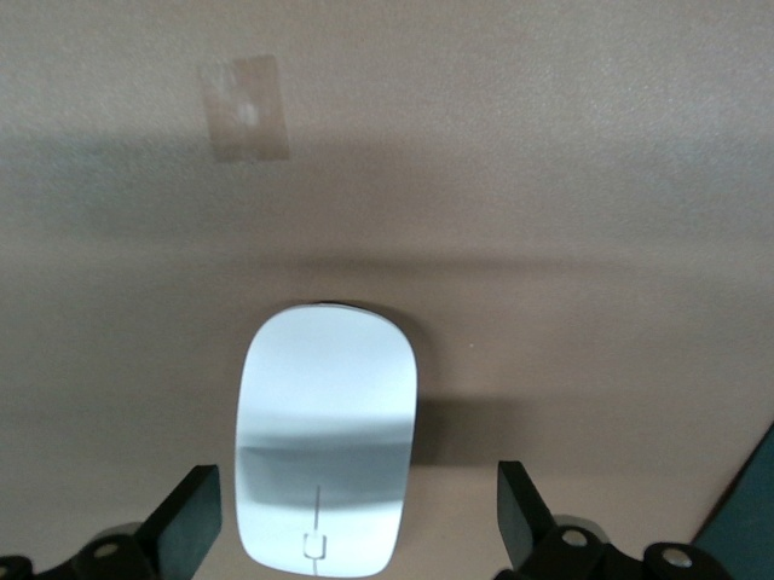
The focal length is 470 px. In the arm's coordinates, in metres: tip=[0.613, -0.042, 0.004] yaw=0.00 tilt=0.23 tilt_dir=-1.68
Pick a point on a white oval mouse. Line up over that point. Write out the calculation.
White oval mouse: at (327, 411)
Going straight down, the gripper lands at: (361, 472)
Error right in the image: about -0.011 m
Error up in the image: about 0.025 m
Image right, in the arm's axes = (cos(yaw), sin(yaw)) = (cos(0.00), sin(0.00)) = (1.000, 0.000)
Image up, in the arm's axes = (-sin(yaw), cos(yaw)) = (0.000, 1.000)
Move = error right * image right + error up * image up = -0.011 * (1.000, 0.000) + 0.025 * (0.000, 1.000) = (-0.011, 0.025) m
New position = tip + move = (0.613, -0.042) + (-0.011, 0.025) = (0.602, -0.017) m
Length of the move = sqrt((-0.011)^2 + 0.025^2) = 0.027 m
Lined up already (within 0.02 m)? 0.027 >= 0.02, so no
